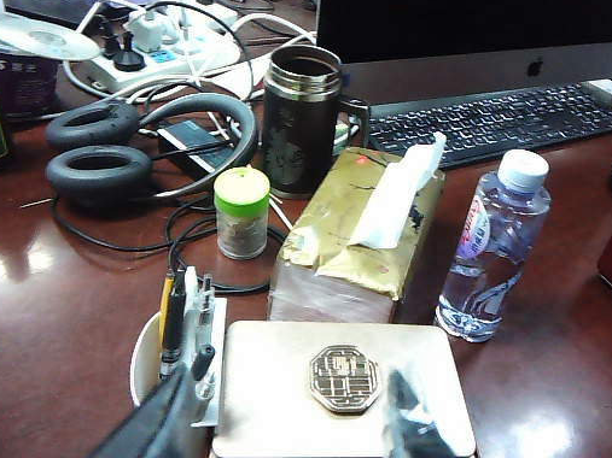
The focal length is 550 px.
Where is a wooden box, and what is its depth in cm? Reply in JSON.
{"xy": [343, 385], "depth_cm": 33.3}
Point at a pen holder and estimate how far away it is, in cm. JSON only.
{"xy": [143, 362], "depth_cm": 32.8}
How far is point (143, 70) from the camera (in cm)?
75.4
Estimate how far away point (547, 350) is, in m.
0.493
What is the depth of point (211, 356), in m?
0.293
